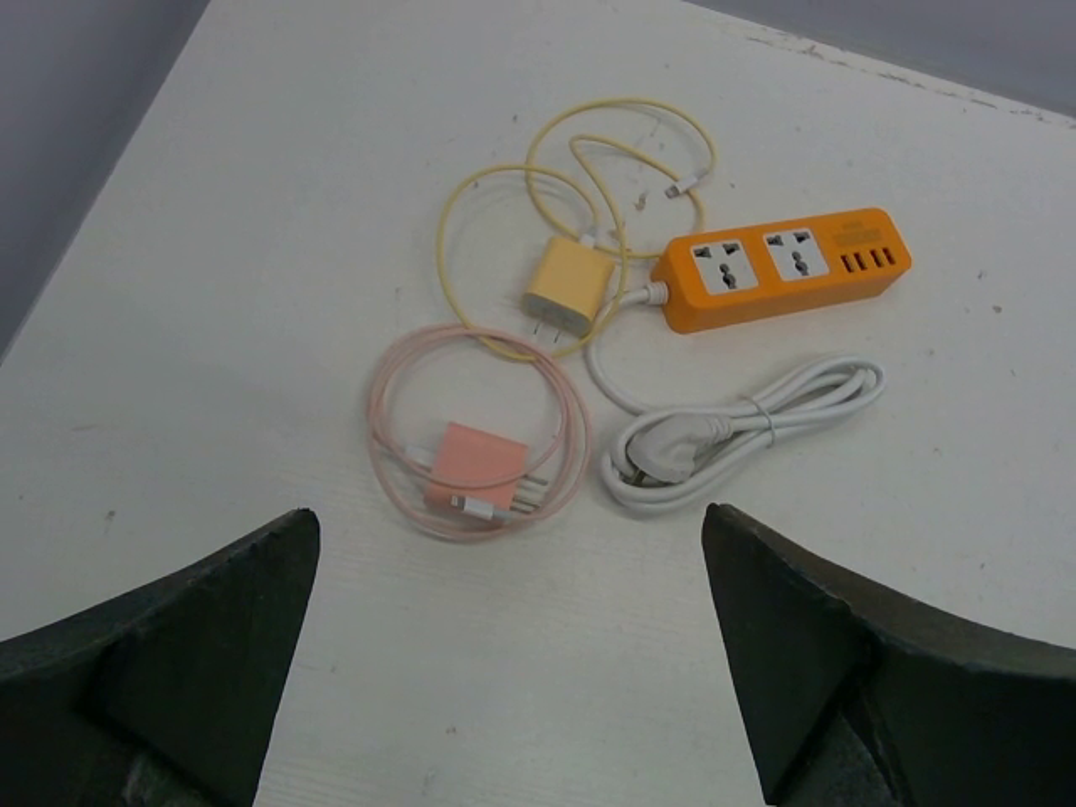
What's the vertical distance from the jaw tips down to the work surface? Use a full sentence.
To bring its tips level with the work surface, the hand must descend 19.0 cm.
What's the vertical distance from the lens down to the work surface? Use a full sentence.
The camera is 33.6 cm above the work surface.
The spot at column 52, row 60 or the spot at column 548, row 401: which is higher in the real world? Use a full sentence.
Of the spot at column 52, row 60 and the spot at column 548, row 401, the spot at column 52, row 60 is higher.
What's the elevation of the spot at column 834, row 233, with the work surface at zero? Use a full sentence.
The spot at column 834, row 233 is 3.1 cm above the work surface.
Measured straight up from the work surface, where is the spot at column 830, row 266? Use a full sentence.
The spot at column 830, row 266 is 3.0 cm above the work surface.
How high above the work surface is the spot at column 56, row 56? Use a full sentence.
The spot at column 56, row 56 is 2.4 cm above the work surface.
